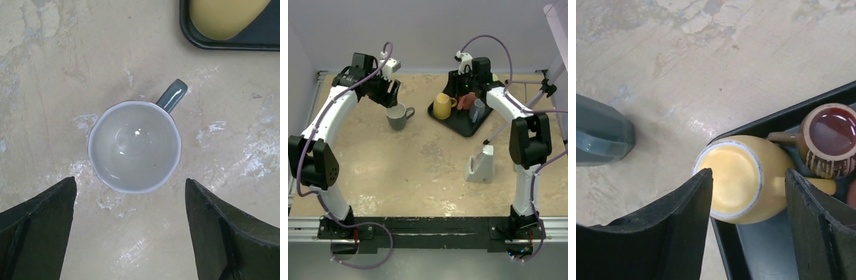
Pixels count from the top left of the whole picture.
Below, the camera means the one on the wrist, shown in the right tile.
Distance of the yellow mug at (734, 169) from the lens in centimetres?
18 centimeters

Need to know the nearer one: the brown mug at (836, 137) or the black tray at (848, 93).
the brown mug

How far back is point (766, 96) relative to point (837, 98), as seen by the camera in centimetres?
5 centimeters

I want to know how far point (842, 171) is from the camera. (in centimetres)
18 centimeters

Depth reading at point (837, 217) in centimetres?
8 centimeters

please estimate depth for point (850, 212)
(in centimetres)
8 centimeters

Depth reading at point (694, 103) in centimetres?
32 centimeters

